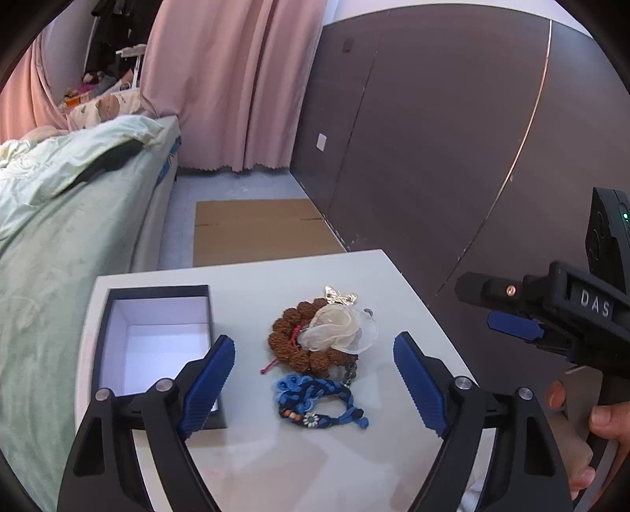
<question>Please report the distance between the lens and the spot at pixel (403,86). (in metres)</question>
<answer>I'd say 0.652 m.</answer>
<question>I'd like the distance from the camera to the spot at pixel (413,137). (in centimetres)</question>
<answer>68.2 cm, roughly.</answer>
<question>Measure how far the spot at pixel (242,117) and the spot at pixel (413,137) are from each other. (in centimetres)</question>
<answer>I'd say 106.0 cm.</answer>
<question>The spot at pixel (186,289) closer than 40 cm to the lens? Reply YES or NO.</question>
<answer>YES</answer>
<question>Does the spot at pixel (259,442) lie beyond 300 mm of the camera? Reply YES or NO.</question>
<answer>NO</answer>
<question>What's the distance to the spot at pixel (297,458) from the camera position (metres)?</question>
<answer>0.158 m from the camera.</answer>
